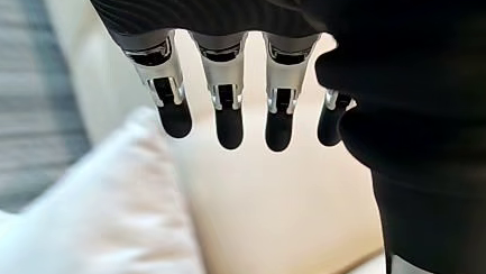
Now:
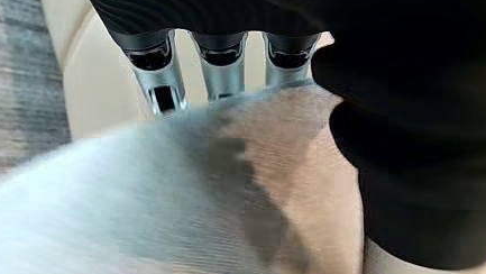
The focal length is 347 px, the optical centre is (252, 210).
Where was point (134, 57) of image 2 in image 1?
on the gripper
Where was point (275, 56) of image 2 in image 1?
on the gripper
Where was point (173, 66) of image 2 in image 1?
on the gripper
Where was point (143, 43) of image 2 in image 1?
on the gripper
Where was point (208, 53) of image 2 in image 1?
on the gripper
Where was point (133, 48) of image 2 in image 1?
on the gripper
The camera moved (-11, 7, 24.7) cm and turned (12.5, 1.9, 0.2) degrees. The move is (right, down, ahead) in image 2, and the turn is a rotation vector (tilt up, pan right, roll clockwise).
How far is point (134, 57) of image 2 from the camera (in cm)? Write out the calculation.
Same point in image 1: it moves with the camera, so can't triangulate
Depth by eye: about 11.7 cm
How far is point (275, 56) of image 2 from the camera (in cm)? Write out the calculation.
Same point in image 1: it moves with the camera, so can't triangulate
Depth by eye: about 11.9 cm
